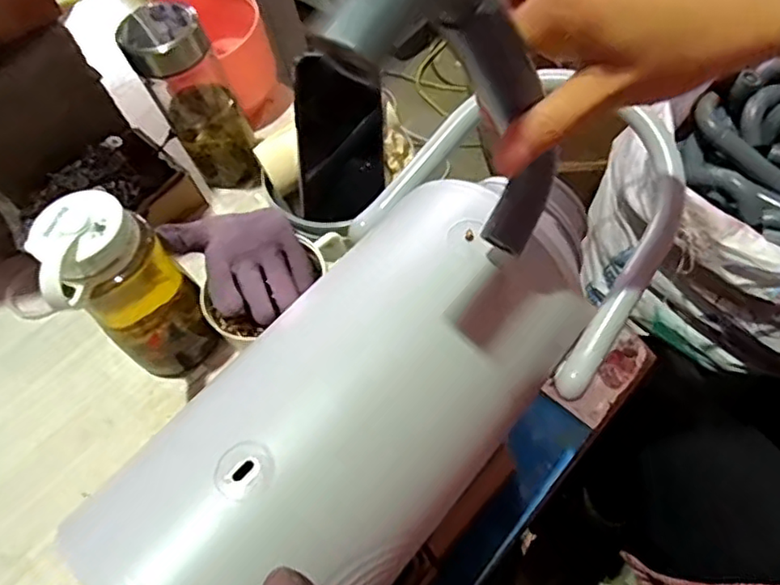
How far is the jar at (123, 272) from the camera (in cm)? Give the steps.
Edge pixels: (33, 220), (211, 355)
Real span ≈ 18.6 cm
Apparent span = sqrt((211 - 33)^2 + (355 - 220)^2) = 223 px
Focal length ≈ 630 px
Distance from the camera = focal length * real span / apparent span = 630 * 18.6 / 223 = 52.5 cm
